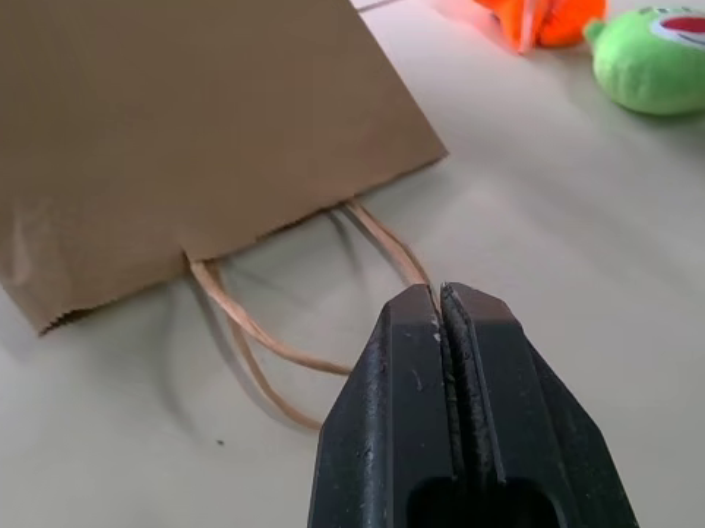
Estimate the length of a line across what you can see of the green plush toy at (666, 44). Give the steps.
Actual size ≈ 6.5 cm
Edges: (656, 8), (685, 112)
Size in pixels = √((685 - 656)² + (112 - 8)²) = 108 px
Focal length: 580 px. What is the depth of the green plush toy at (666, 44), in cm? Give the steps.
Distance from the camera = focal length · actual size / size in pixels = 580 · 6.5 / 108 = 34.9 cm
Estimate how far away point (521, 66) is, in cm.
36.3
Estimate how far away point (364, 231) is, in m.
0.26
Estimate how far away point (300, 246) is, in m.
0.25
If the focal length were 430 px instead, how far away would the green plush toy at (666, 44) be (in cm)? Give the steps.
Distance from the camera = focal length · actual size / size in pixels = 430 · 6.5 / 108 = 25.9 cm
